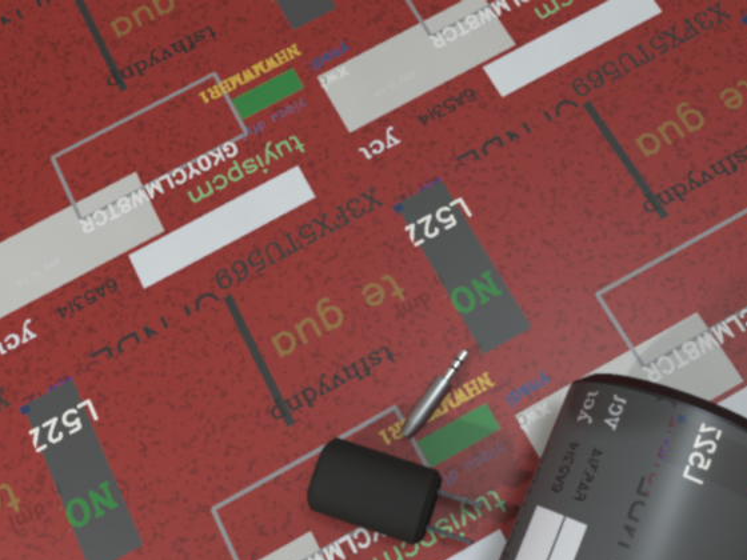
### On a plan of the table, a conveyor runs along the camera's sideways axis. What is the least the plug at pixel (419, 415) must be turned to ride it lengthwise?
about 53 degrees

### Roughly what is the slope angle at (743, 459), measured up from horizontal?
about 22 degrees

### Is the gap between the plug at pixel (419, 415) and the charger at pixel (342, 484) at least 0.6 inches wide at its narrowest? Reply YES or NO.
NO

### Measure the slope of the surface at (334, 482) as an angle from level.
about 3 degrees

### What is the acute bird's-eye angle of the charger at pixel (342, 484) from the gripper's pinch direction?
about 17 degrees

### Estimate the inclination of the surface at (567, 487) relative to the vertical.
about 42 degrees

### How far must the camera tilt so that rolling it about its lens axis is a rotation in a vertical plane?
about 71 degrees

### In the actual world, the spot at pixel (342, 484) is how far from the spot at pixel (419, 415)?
about 1.6 inches

